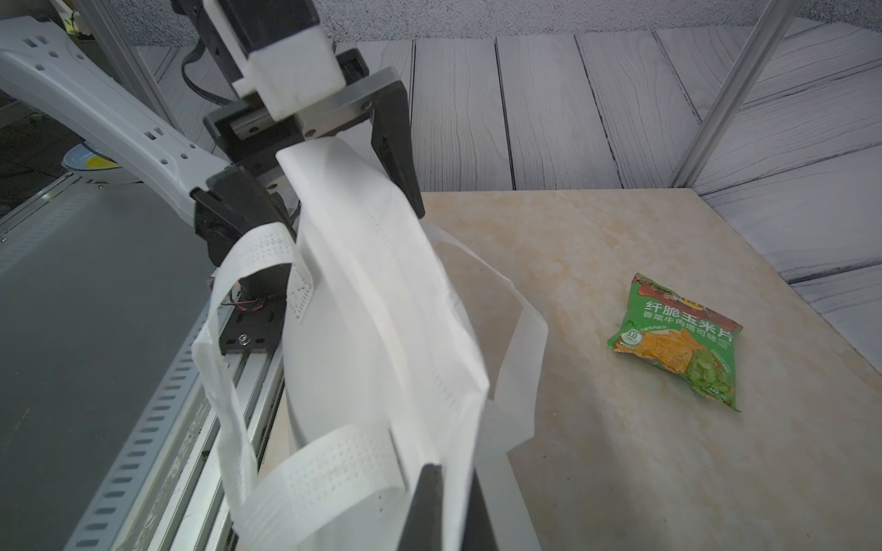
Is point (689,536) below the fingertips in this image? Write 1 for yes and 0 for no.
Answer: 1.
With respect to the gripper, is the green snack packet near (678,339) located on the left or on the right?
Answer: Right.
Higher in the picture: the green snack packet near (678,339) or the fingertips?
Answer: The green snack packet near (678,339).
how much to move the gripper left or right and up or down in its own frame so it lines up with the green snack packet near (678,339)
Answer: 10.3 inches to the right and 4.1 inches down.
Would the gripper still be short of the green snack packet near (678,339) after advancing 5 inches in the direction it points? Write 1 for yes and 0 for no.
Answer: 1
